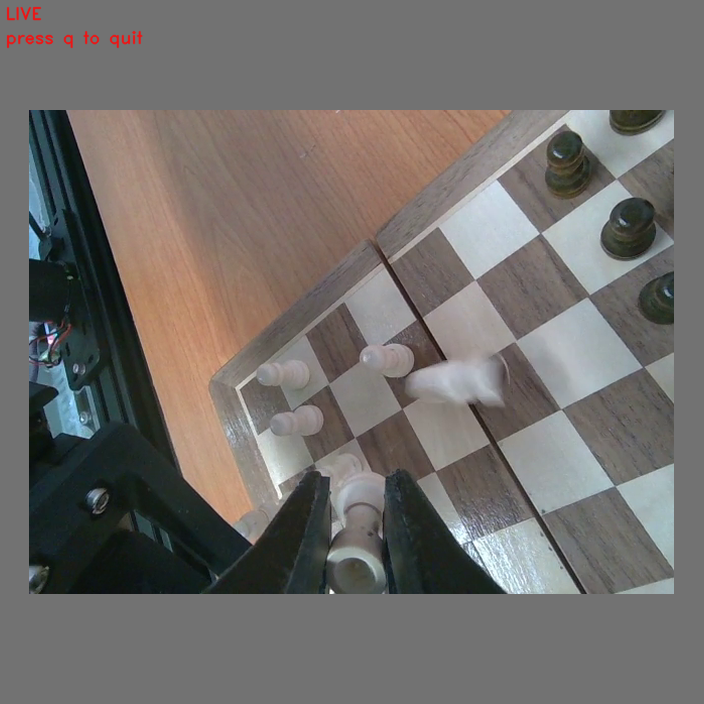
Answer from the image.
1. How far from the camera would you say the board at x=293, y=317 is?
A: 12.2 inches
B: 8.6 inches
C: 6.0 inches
B
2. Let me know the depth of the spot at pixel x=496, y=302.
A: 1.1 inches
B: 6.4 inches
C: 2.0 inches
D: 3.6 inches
B
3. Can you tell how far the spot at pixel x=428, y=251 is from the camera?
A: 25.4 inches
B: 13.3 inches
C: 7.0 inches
C
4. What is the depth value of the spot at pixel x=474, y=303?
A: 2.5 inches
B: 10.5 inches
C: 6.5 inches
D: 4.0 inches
C
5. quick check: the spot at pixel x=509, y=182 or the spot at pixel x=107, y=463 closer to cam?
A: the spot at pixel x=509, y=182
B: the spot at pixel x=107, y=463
B
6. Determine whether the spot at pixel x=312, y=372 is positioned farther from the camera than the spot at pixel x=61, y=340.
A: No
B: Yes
A
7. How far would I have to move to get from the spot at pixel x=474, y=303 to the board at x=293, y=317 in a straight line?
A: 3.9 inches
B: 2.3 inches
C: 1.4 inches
A
